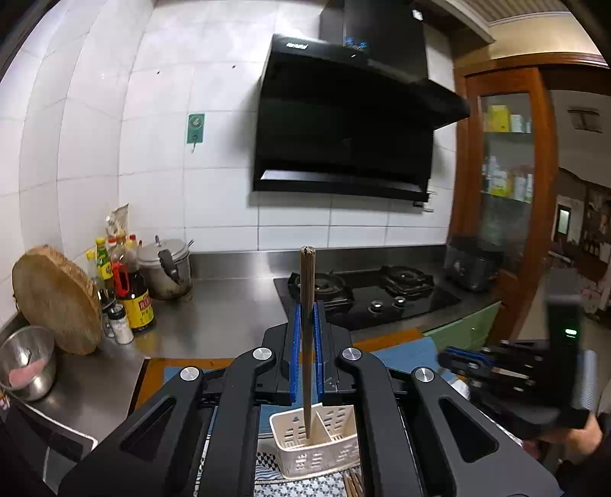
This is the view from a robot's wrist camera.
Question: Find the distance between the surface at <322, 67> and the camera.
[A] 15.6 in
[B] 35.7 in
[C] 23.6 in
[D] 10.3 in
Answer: C

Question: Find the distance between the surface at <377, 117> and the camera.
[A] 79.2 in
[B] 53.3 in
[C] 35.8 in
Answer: C

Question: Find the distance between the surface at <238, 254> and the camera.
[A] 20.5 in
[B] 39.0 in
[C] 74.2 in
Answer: B

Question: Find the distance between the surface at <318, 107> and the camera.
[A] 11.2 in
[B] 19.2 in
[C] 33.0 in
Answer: C

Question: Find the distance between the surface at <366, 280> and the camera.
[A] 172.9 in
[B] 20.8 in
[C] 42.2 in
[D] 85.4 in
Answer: C

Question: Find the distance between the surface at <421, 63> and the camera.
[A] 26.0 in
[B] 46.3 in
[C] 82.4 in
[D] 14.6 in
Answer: A

